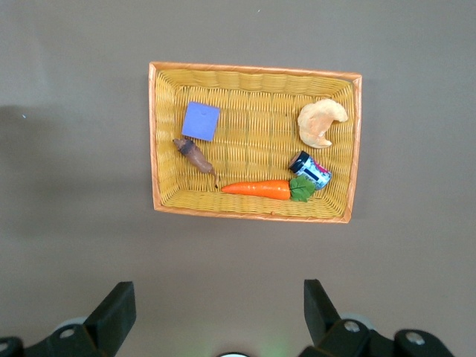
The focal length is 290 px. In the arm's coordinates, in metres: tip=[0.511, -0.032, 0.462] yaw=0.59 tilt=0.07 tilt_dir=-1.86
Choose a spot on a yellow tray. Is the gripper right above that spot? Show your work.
Yellow tray: pixel (252, 74)
Where the gripper would land: (243, 173)
Error right in the picture ≈ 0.020 m
Error up in the picture ≈ 0.193 m
Picture right, in the arm's axes = (cos(yaw), sin(yaw)) = (cos(0.59), sin(0.59)) = (0.831, 0.556)
Picture up, in the arm's axes = (-sin(yaw), cos(yaw)) = (-0.556, 0.831)
Move = error right × picture right + error up × picture up = 0.020 × (0.831, 0.556) + 0.193 × (-0.556, 0.831) = (-0.091, 0.172) m
New position = tip + move = (0.511, -0.032) + (-0.091, 0.172) = (0.420, 0.140) m
Distance to move = √((-0.091)² + 0.172²) = 0.195 m
Lined up (within 0.02 m)? 0.195 ≥ 0.02, so no
